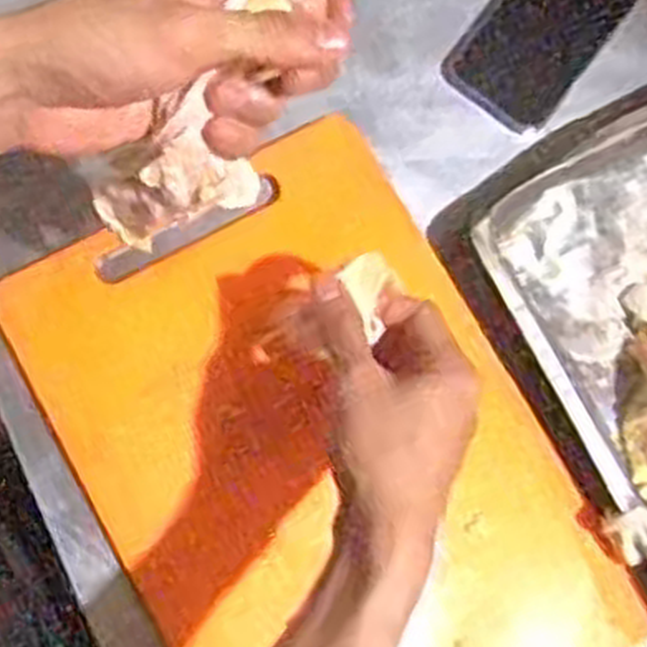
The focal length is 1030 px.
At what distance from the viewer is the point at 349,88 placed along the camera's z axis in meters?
0.662

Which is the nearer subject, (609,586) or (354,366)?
(354,366)

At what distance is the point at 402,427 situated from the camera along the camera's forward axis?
1.538ft

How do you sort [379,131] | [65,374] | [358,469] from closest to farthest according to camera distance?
[358,469] → [65,374] → [379,131]

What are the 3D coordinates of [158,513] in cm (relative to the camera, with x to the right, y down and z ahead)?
(-9.4, 10.7, 58.3)

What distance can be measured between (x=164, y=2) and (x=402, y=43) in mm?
341

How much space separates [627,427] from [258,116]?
331 millimetres

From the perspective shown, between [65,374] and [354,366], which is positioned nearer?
[354,366]

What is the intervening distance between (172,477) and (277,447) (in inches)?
2.43

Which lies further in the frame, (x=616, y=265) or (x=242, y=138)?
(x=616, y=265)

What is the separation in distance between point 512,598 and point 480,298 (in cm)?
16.9

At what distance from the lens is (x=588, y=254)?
65.7cm

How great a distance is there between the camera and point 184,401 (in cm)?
59.9

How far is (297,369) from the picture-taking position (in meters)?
0.597

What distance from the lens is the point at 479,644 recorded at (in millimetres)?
597

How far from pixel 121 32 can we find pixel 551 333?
36.4 centimetres

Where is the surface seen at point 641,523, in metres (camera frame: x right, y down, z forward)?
(0.171, 0.108, 0.599)

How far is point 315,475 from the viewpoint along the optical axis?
23.07 inches

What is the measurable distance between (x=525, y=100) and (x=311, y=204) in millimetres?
164

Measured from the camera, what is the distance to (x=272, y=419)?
1.948 feet

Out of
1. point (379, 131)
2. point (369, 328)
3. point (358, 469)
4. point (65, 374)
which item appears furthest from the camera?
point (379, 131)

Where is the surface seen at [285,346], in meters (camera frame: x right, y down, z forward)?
(-0.023, 0.013, 0.600)

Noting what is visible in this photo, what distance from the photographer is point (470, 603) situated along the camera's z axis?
0.604 meters
